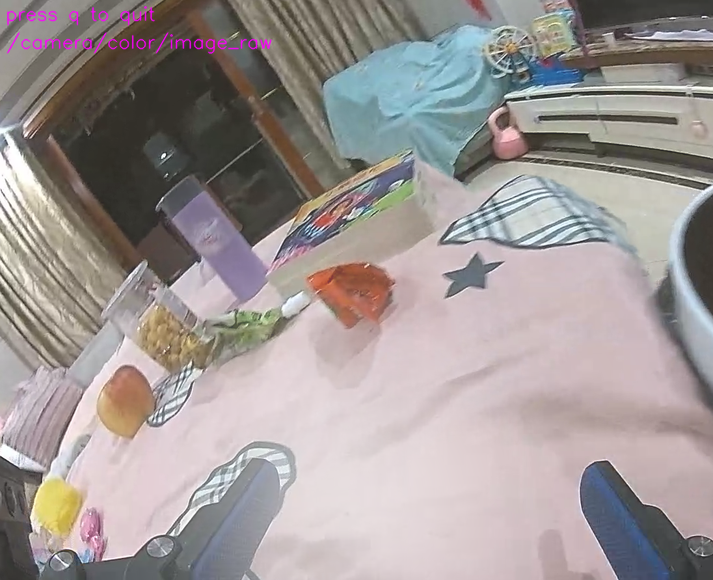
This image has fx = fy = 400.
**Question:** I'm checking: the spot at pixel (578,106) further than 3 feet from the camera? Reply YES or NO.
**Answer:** YES

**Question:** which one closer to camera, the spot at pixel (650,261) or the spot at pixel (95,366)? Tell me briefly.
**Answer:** Going with the spot at pixel (650,261).

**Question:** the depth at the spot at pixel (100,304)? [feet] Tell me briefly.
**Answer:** Around 7.7 feet.

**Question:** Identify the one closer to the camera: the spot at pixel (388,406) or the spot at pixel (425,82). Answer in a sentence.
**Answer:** The spot at pixel (388,406) is nearer.

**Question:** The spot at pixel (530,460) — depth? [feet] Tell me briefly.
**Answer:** Roughly 0.5 feet from the viewpoint.

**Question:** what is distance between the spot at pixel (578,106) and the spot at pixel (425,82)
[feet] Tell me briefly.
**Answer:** Around 2.6 feet.

